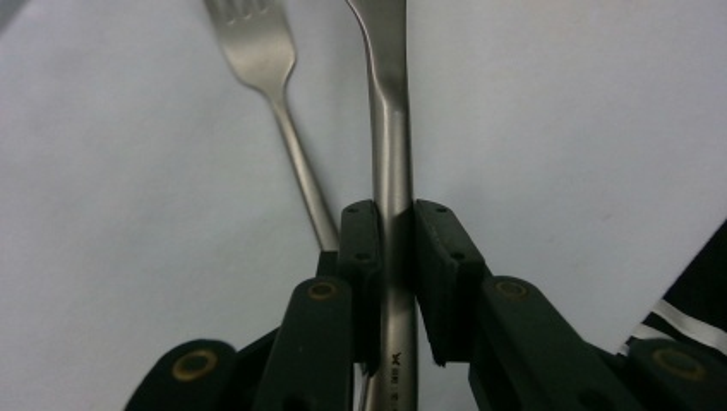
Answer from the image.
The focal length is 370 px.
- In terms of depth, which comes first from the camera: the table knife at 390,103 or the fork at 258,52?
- The table knife.
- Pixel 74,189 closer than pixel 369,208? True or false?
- False.
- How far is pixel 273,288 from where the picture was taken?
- Around 13.0 cm.
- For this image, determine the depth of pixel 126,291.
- Around 12.8 cm.
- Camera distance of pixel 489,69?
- Around 13.3 cm.
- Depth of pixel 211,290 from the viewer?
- Around 12.9 cm.
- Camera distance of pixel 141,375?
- Around 12.8 cm.
